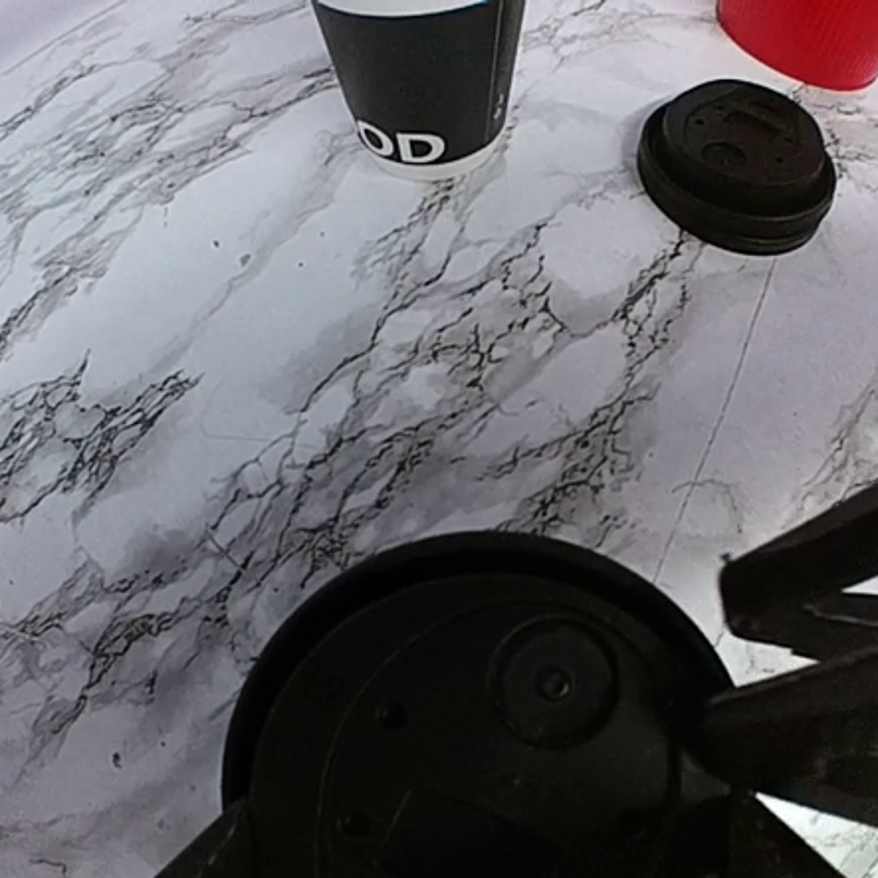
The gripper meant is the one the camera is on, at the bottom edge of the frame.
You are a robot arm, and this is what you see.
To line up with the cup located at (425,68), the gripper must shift left.
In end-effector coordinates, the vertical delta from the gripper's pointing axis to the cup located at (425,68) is 13.6 cm up.
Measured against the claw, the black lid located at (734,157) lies right.
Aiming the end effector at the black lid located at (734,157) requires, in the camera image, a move up.
